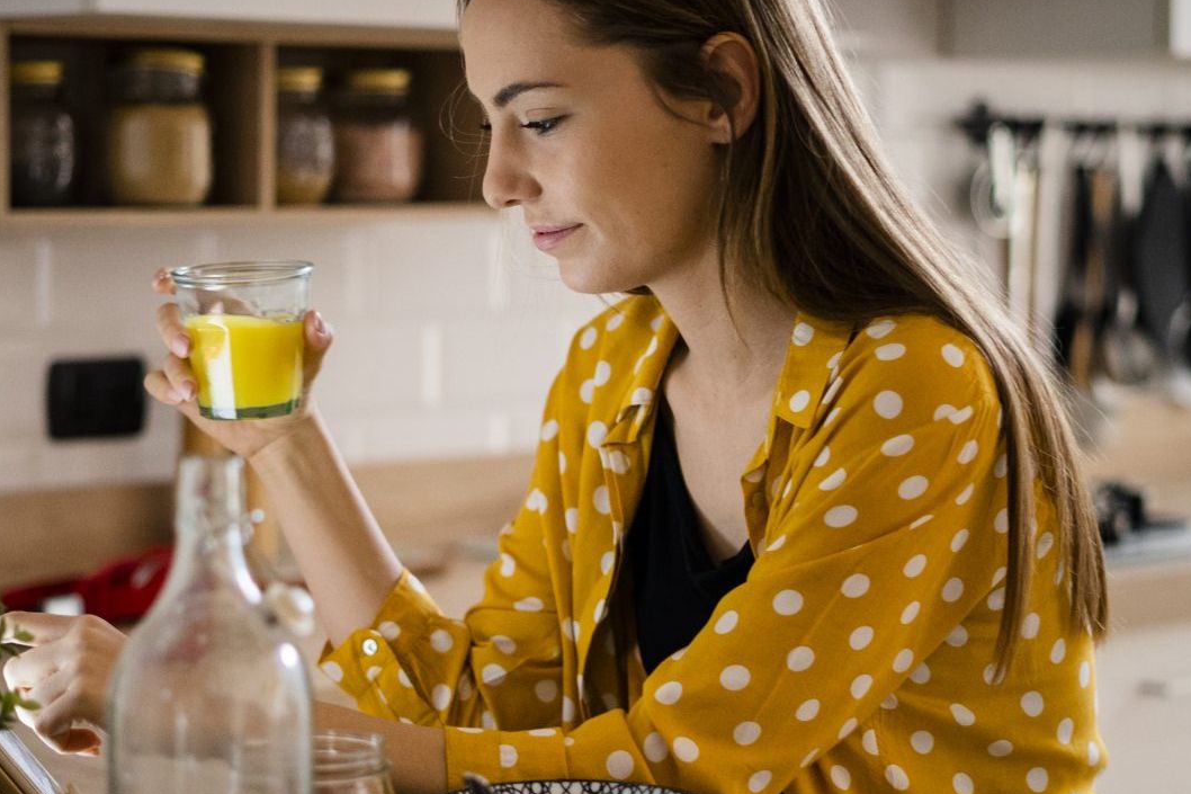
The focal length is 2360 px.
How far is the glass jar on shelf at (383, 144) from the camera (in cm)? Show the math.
Edges: (378, 67), (378, 204)
Real size ≈ 15.1 cm
Size in the image = 204 - 67 = 137 px
Depth = focal length × real size / size in the image = 2360 × 15.1 / 137 = 260.1 cm
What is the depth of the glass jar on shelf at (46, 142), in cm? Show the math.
Edges: (43, 58), (43, 207)
Real size ≈ 15.0 cm
Size in the image = 207 - 58 = 149 px
Depth = focal length × real size / size in the image = 2360 × 15.0 / 149 = 237.6 cm
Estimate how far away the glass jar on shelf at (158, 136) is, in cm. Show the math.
Edges: (160, 47), (160, 207)
Real size ≈ 16.3 cm
Size in the image = 207 - 47 = 160 px
Depth = focal length × real size / size in the image = 2360 × 16.3 / 160 = 240.4 cm
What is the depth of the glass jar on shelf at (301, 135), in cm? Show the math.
Edges: (306, 65), (305, 206)
Real size ≈ 15.1 cm
Size in the image = √((306 - 305)² + (206 - 65)²) = 141 px
Depth = focal length × real size / size in the image = 2360 × 15.1 / 141 = 252.7 cm
